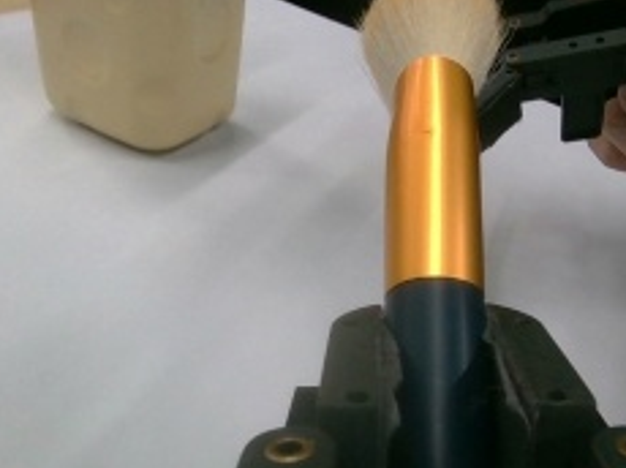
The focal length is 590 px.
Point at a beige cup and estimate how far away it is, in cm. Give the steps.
Location: (137, 47)
Opposite edges: (42, 70), (238, 70)
Span in the image = 238 - 42 = 196 px
Real span ≈ 9.7 cm
Depth = focal length · real span / span in the image = 590 · 9.7 / 196 = 29.2 cm
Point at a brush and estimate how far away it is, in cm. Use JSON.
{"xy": [428, 31], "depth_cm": 11.0}
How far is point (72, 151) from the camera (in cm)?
29.7
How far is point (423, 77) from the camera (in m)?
0.11
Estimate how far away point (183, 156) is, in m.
0.32
